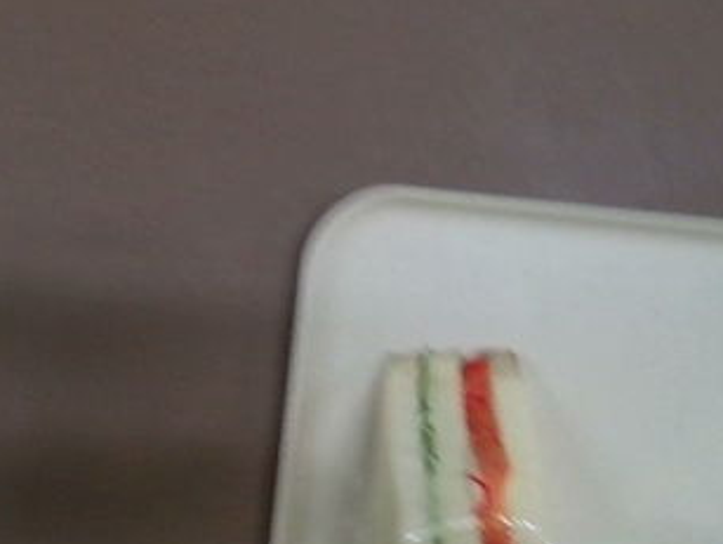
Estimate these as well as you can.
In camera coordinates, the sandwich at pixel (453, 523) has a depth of 31.3 centimeters.
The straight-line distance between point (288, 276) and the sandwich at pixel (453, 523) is 10.9 centimeters.
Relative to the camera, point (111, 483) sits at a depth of 34.9 centimeters.
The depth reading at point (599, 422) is 36.2 centimeters.
